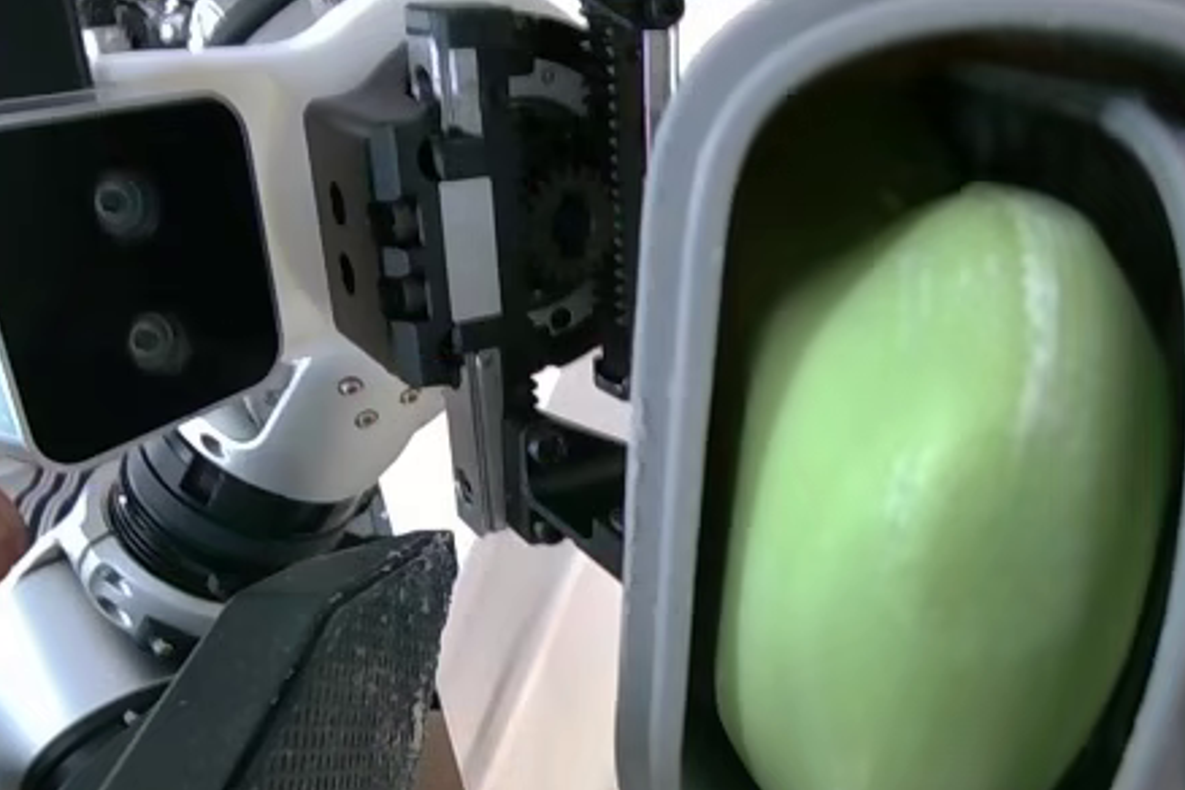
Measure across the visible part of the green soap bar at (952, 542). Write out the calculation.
Real size ≈ 2.5 cm
Edge pixels: (730, 535), (1157, 550)
Size in pixels = √((1157 - 730)² + (550 - 535)²) = 427 px
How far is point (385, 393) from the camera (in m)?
0.25
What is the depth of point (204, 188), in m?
0.15
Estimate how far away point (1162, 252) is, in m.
0.06
